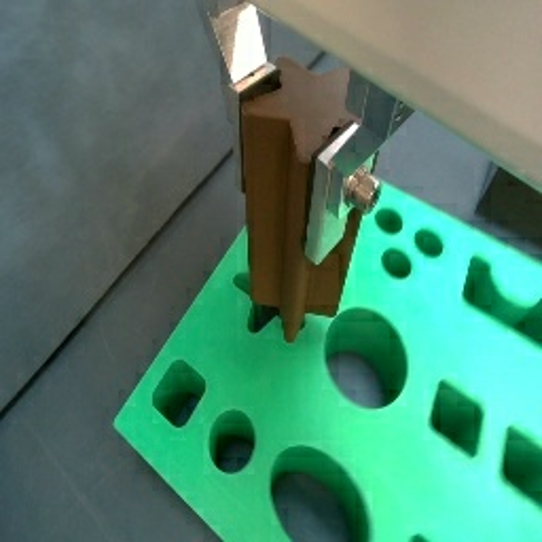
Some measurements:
- I need to know if pixel (382,348) is closer than 530 millimetres to the camera. (Y/N)
- Y
- I need to know if pixel (43,500) is closer than 140 millimetres to the camera. (Y/N)
- N
- I need to know if pixel (64,316) is closer than 100 millimetres to the camera. (Y/N)
- N
- I need to know if pixel (87,447) is closer than 100 millimetres to the camera. (Y/N)
- N
- I need to know if pixel (331,327) is closer than 330 millimetres to the camera. (Y/N)
- Y
- I need to know if pixel (348,32) is closer than 100 millimetres to the camera. (Y/N)
- Y
- How far away does pixel (233,407) sit from the point where this was shot in mm?
- 194 millimetres
- Between pixel (331,327) and pixel (233,407), how far is it in mm?
- 75 millimetres
